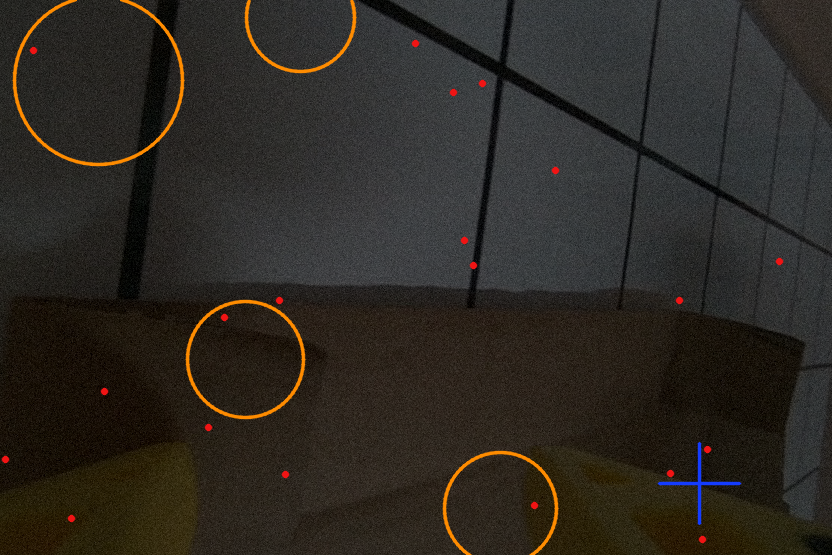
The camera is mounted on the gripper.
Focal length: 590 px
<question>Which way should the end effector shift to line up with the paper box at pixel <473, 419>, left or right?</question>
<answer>right</answer>
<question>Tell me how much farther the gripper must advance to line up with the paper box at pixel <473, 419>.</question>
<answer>67 millimeters</answer>
